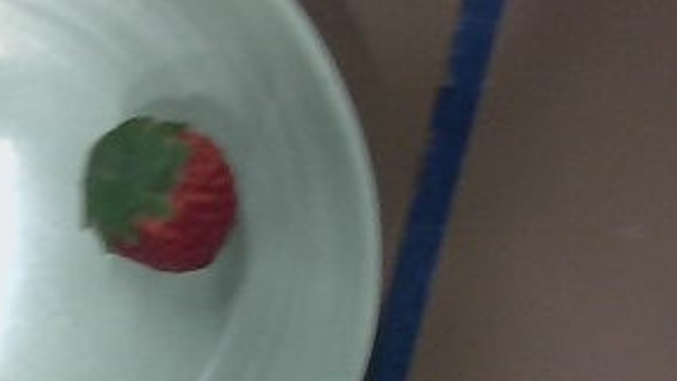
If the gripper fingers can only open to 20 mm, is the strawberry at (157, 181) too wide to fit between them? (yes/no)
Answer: Yes.
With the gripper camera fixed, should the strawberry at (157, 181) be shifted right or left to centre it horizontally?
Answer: Right.
